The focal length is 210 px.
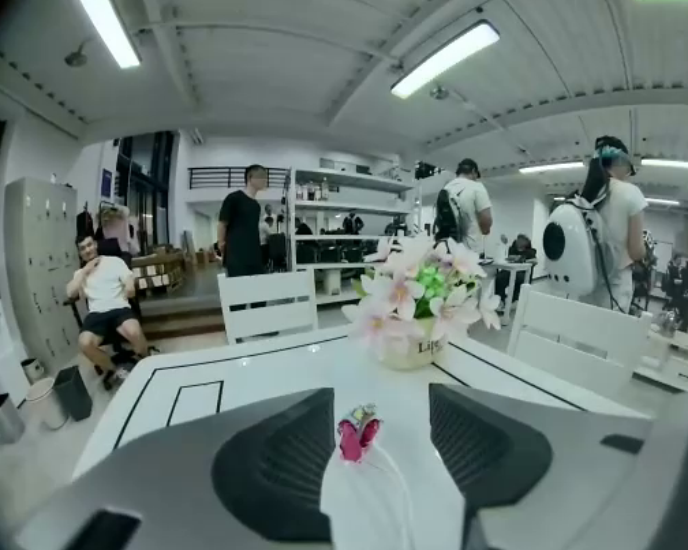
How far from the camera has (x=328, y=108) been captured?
2.544m

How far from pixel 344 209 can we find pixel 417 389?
2829 mm

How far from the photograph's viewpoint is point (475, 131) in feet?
7.815

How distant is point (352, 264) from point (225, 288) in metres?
2.195

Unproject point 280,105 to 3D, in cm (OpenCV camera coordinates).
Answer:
(-97.7, -236.8, 246.4)

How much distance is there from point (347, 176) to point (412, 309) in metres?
2.773

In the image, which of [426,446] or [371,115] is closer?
[426,446]

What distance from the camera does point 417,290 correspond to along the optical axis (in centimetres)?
21.6

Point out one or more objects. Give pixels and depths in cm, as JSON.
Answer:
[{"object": "pink wrapper", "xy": [355, 436], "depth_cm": 13.5}]

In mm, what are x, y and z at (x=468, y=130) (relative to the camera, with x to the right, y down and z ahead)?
(1850, -2334, 2479)

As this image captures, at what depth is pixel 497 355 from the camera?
274 millimetres

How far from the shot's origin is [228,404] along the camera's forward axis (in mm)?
219

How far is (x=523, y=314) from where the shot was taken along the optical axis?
1.486ft

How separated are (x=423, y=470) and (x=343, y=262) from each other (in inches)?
107.94

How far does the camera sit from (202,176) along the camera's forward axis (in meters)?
6.470

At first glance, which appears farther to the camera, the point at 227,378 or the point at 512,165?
the point at 512,165

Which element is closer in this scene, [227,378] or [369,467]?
[369,467]

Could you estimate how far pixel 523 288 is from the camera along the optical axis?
1.494 ft
